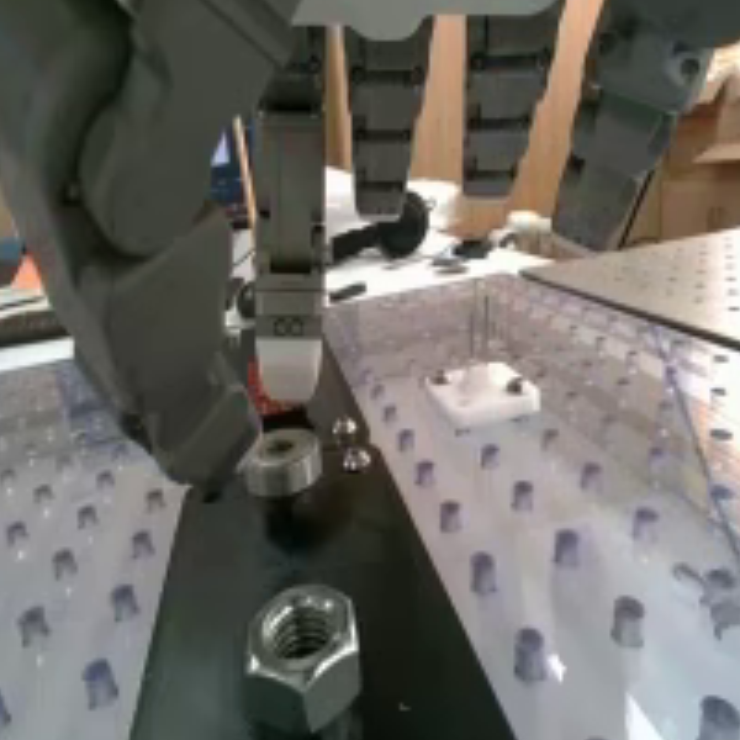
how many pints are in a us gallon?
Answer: 8 pints
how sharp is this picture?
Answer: it's a bit soft and low-res, especially in the background.
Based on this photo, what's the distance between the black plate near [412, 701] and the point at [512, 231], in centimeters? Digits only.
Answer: 259.1
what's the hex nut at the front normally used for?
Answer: fastening onto a bolt
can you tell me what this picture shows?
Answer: a dark robotic hand is reaching down to a round metal piece on a black strip, with a hex nut in front and clear panels full of holes on both sides.
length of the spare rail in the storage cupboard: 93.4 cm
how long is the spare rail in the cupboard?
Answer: 93.4 cm
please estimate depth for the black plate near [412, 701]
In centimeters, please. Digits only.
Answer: 9.4
